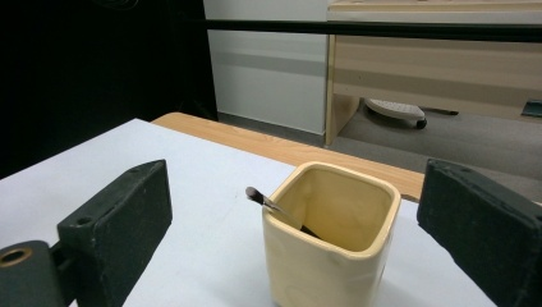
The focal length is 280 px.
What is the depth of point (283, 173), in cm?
40.6
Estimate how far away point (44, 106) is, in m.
1.099
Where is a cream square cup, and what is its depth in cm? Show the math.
Location: (324, 271)
Edge pixels: (263, 234), (391, 234)
Apparent size = 391 - 263 = 128 px
Real size ≈ 8.2 cm
Distance from the camera = focal length × real size / apparent size = 280 × 8.2 / 128 = 17.9 cm
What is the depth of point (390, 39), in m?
1.186
